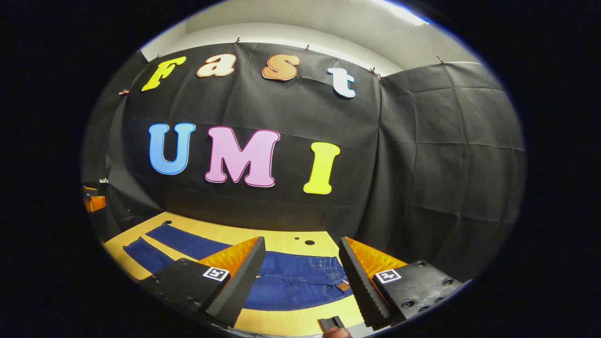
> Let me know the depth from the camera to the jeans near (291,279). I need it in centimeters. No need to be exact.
approx. 38cm
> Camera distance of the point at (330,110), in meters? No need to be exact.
approx. 0.76m
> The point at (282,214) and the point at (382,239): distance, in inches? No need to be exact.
approx. 25in
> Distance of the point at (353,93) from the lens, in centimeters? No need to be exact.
approx. 78cm
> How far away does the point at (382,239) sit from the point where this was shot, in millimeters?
approx. 737mm
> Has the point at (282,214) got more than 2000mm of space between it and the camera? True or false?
false
